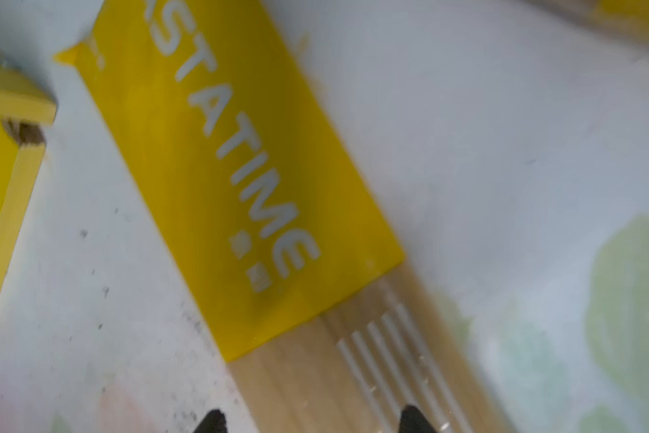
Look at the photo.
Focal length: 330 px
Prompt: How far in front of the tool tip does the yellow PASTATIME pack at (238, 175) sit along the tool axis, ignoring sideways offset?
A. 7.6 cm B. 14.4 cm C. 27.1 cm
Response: A

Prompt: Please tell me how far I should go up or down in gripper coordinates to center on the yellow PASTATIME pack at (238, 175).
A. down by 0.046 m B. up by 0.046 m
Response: B

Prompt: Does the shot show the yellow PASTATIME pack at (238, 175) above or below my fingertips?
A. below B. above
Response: B

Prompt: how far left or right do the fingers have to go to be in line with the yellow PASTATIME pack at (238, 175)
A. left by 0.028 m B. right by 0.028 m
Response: A

